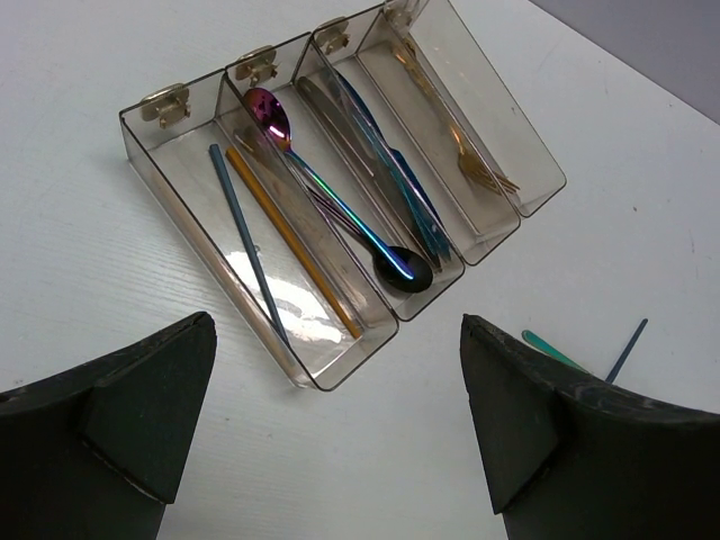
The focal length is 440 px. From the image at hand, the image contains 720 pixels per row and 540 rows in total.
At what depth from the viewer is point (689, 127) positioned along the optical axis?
25.00 inches

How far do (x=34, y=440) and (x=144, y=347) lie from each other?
43 millimetres

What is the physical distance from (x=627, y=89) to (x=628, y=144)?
8.7cm

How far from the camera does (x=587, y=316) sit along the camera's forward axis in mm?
482

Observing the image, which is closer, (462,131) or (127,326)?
(127,326)

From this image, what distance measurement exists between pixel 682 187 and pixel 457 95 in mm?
375

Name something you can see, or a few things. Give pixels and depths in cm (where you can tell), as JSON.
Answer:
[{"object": "gold chopstick", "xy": [291, 243], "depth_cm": 36.6}, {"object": "gold fork", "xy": [461, 146], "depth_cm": 46.0}, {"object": "black spoon", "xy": [405, 268], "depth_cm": 38.9}, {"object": "blue chopstick", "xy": [244, 235], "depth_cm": 35.2}, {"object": "purple-rainbow spoon", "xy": [270, 113], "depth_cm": 36.0}, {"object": "blue knife", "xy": [411, 174]}]

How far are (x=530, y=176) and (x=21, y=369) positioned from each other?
18.16 inches

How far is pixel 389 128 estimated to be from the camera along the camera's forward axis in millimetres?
432

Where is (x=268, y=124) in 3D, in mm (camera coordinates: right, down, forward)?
(-68, -123, 360)

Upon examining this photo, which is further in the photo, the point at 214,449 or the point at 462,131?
the point at 462,131

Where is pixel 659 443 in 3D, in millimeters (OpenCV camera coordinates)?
(37, 20, 52)

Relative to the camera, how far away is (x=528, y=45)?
0.536 meters

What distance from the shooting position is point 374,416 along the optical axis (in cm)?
36.8

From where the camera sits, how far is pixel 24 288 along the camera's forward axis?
0.960 ft

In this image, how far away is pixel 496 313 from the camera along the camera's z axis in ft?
1.431

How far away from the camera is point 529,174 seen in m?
0.452

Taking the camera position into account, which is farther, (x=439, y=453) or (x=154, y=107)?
(x=439, y=453)
